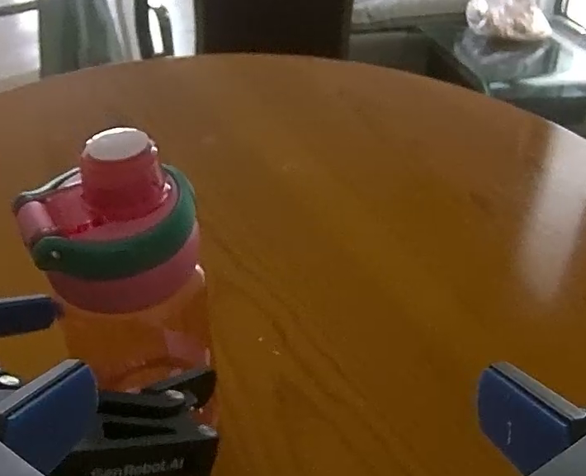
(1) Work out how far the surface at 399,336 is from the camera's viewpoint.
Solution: approx. 40.2 centimeters
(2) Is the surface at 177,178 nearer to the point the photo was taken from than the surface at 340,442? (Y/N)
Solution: Y
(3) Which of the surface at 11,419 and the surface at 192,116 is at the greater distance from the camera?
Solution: the surface at 192,116
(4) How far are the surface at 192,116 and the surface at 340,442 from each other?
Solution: approx. 41.3 centimeters
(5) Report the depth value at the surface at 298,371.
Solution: approx. 38.0 centimeters
